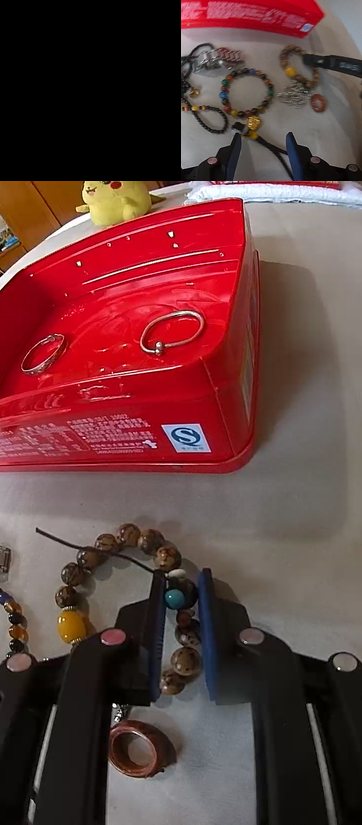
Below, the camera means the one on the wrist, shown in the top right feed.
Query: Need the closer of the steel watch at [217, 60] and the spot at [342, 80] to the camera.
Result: the steel watch at [217, 60]
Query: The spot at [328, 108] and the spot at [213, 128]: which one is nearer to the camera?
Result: the spot at [213, 128]
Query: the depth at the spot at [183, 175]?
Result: 5.4 cm
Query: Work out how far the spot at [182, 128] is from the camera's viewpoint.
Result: 10.5 cm
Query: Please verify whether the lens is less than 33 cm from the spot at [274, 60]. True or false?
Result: true
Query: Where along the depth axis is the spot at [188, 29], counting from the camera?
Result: 14.7 cm
